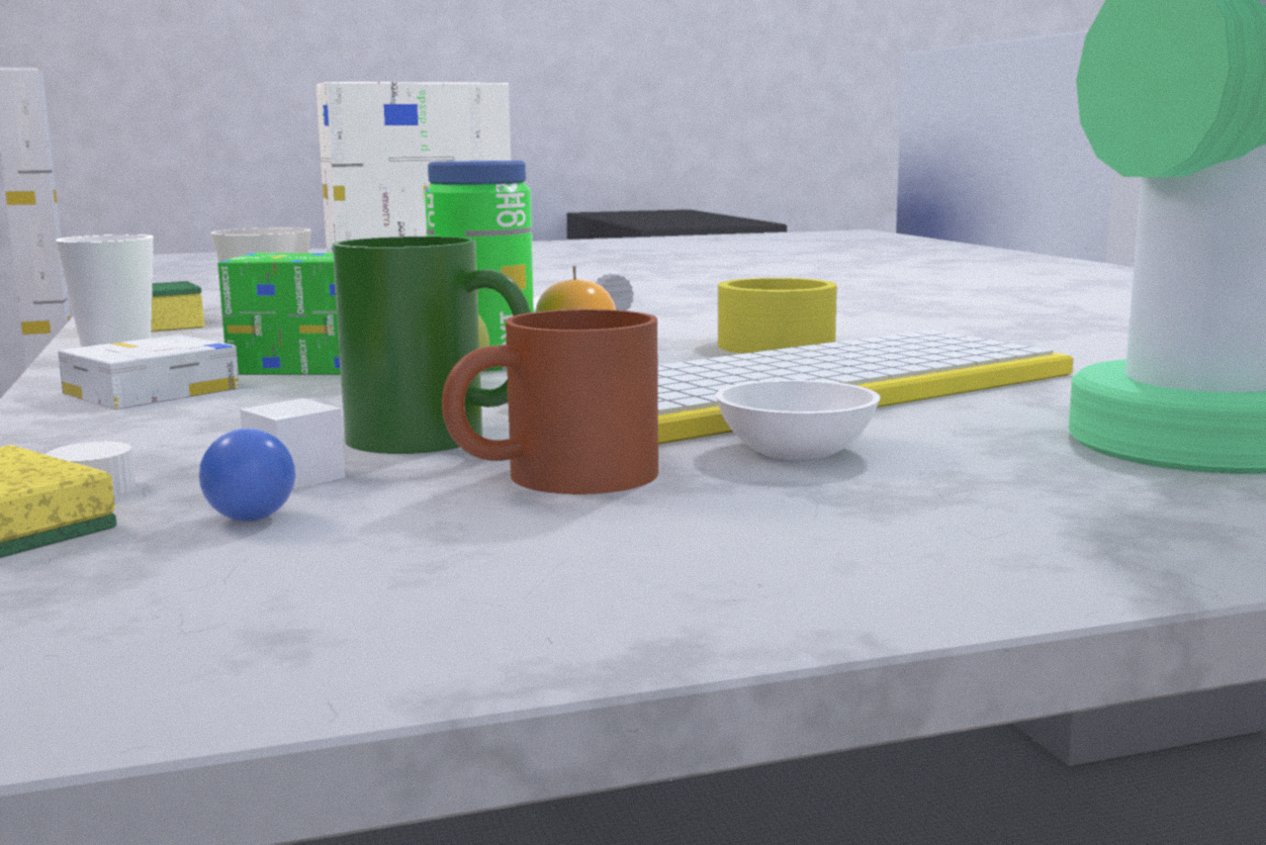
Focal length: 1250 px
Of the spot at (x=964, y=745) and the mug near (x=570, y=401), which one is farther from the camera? The spot at (x=964, y=745)
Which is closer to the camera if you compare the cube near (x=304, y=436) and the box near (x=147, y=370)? The cube
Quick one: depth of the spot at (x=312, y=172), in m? 3.62 meters
